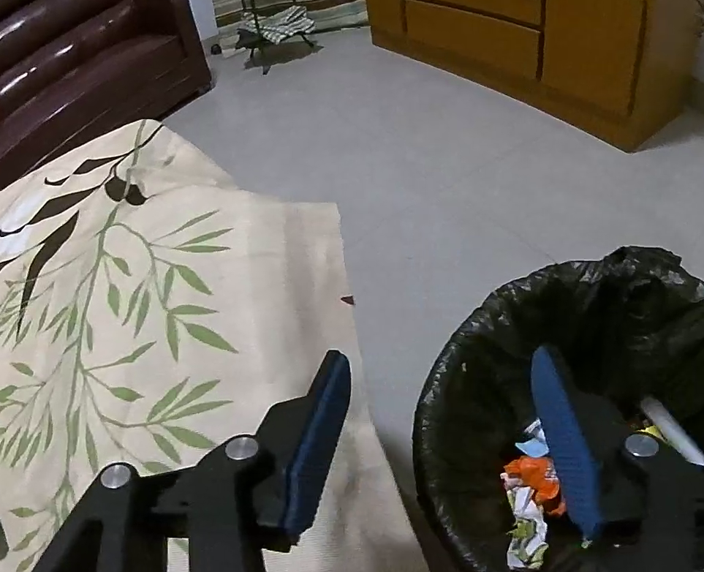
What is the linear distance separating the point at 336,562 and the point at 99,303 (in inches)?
6.60

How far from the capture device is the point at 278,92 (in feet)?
5.791

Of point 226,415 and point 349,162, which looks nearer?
point 226,415

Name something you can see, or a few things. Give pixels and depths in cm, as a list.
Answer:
- black-lined trash bin [609, 313]: 28.8 cm

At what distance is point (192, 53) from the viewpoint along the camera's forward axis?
177.5cm

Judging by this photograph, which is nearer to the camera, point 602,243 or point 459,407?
point 459,407

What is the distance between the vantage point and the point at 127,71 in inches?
62.14

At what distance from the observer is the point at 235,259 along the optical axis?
0.674ft

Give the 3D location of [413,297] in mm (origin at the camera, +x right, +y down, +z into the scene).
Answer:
(129, 24, 941)

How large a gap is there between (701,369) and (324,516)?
27.6cm

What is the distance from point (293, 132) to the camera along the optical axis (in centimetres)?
150.2

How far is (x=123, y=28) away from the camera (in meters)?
1.789

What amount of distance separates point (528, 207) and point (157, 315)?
102.7cm

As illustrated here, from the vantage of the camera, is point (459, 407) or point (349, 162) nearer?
point (459, 407)

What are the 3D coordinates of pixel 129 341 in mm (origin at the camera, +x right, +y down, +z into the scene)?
(-101, 26, 183)

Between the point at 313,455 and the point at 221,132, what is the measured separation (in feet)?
5.692

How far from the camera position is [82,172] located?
0.342m

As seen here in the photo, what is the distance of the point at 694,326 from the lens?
0.245m
